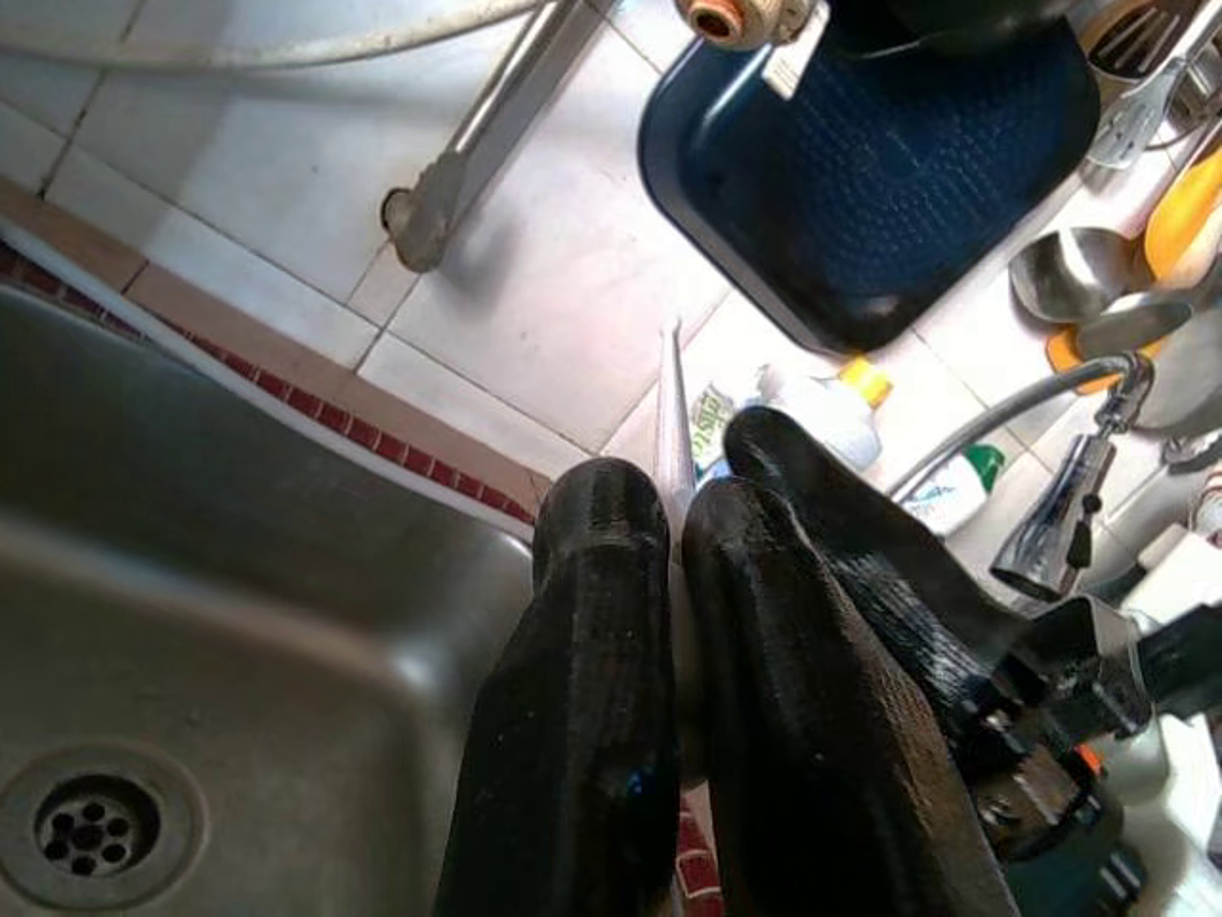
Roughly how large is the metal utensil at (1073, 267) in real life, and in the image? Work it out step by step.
Real span ≈ 7.2 cm
Edges: (1059, 231), (1093, 316)
Span in the image = sqrt((1093 - 1059)^2 + (316 - 231)^2) = 92 px
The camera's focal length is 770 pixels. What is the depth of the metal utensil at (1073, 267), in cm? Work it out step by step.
Distance from the camera = focal length * real span / span in the image = 770 * 7.2 / 92 = 60.3 cm
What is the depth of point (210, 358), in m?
0.388
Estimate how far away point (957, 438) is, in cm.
65.2
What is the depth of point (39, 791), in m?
0.334
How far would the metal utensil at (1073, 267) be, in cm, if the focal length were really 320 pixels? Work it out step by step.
Distance from the camera = focal length * real span / span in the image = 320 * 7.2 / 92 = 25.0 cm
